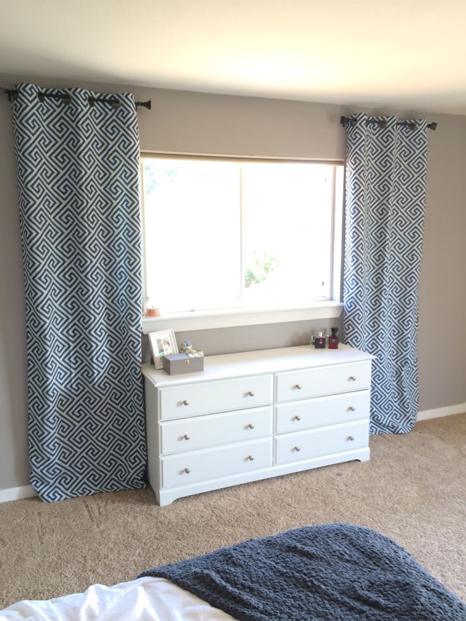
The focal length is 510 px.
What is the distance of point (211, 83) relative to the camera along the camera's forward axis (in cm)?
286

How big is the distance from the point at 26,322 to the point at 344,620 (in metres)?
2.19

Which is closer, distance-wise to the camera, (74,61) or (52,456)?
(74,61)

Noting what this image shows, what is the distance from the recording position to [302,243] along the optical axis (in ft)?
11.8

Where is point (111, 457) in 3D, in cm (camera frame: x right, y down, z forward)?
(-72, 87, 301)

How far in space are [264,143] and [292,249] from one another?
2.46 ft

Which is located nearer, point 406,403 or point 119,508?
point 119,508

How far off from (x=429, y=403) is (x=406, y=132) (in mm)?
2099

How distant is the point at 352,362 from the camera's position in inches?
128

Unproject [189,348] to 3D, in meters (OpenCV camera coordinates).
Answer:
(-0.26, 0.23, 3.06)

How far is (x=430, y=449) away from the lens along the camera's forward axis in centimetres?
356

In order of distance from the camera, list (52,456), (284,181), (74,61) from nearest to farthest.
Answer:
(74,61)
(52,456)
(284,181)

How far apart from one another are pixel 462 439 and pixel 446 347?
2.41 ft

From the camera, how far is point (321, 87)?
2.97 m

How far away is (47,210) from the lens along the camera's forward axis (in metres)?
2.72

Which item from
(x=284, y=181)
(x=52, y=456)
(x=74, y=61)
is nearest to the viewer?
(x=74, y=61)

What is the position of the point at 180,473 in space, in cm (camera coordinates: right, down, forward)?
(-30, 93, 289)

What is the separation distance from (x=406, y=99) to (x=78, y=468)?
3.06 m

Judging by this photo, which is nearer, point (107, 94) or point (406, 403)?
point (107, 94)

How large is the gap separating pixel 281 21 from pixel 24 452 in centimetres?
258

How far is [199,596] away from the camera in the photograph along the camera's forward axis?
4.66ft

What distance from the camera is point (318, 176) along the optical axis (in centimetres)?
355

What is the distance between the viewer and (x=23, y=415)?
2908 millimetres
